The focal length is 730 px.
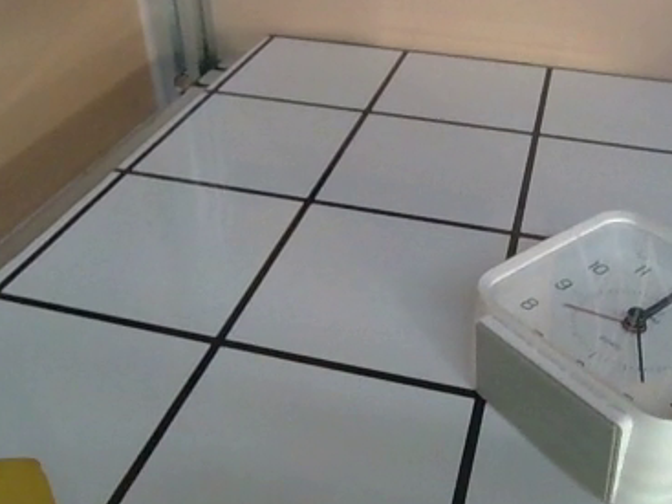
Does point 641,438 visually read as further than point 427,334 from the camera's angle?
No

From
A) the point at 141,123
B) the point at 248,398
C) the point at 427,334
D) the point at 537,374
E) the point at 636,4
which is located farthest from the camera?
the point at 141,123

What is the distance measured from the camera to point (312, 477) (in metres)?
0.230

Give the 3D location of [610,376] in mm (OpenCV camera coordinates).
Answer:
(82, 37, 210)

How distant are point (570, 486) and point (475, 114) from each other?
256 millimetres

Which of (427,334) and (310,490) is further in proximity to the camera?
(427,334)

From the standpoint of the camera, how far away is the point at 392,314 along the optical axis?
0.288 m

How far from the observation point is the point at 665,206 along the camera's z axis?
0.342 meters

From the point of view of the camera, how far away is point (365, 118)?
1.403 ft

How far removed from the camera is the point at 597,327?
227 millimetres

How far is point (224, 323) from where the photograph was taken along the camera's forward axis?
288 mm

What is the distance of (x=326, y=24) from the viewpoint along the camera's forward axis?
0.513 meters

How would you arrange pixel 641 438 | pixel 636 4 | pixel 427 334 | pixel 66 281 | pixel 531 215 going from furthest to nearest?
pixel 636 4 > pixel 531 215 > pixel 66 281 > pixel 427 334 > pixel 641 438

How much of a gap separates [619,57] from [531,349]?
311 mm

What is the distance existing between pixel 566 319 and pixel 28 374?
191 mm

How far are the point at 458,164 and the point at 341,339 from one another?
14.5 centimetres

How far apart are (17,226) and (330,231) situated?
0.589 feet

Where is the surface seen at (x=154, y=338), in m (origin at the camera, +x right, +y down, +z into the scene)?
(-0.068, 0.033, 0.284)

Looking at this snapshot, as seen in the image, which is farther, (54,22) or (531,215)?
(54,22)

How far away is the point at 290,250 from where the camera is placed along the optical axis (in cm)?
32.5

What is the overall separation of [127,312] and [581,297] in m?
0.175

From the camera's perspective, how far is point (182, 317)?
292 mm

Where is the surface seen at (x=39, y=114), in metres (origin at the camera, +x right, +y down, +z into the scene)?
(-0.162, -0.076, 0.410)
